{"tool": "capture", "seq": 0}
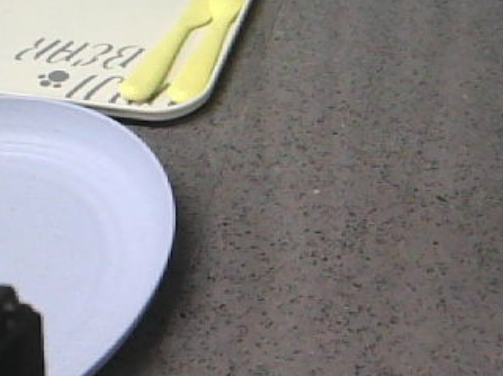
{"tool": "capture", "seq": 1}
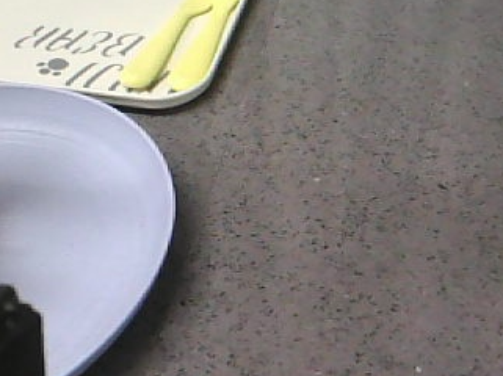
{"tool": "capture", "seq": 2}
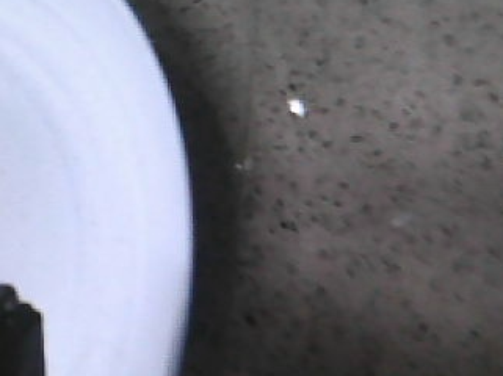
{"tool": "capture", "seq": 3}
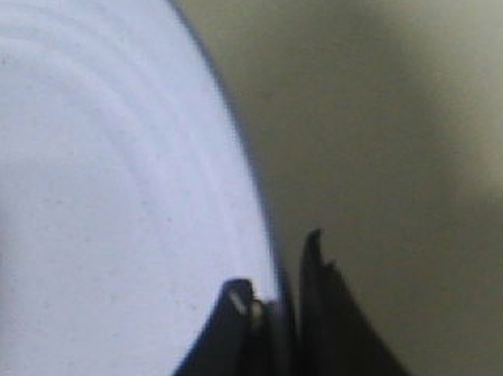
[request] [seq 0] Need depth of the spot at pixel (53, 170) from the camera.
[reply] 43.2 centimeters.
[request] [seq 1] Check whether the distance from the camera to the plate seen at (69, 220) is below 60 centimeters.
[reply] Yes.
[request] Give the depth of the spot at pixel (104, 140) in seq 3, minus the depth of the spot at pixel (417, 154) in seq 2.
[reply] -2.7 centimeters.
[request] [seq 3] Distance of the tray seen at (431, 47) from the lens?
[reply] 19.7 centimeters.
